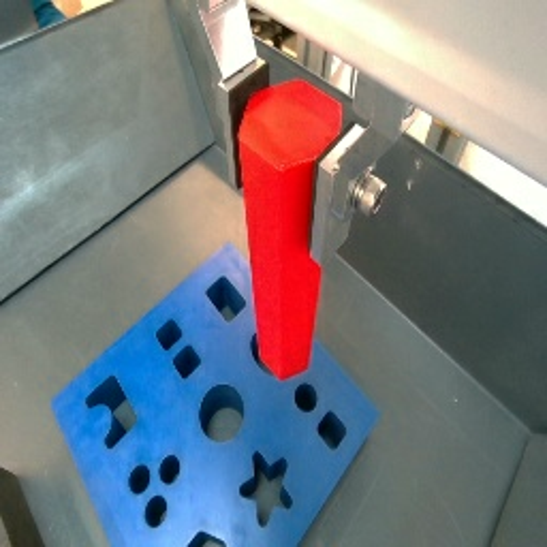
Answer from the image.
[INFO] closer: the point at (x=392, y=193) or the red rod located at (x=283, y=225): red rod located at (x=283, y=225)
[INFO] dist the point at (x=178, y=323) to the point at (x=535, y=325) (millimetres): 357
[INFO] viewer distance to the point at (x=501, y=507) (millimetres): 332
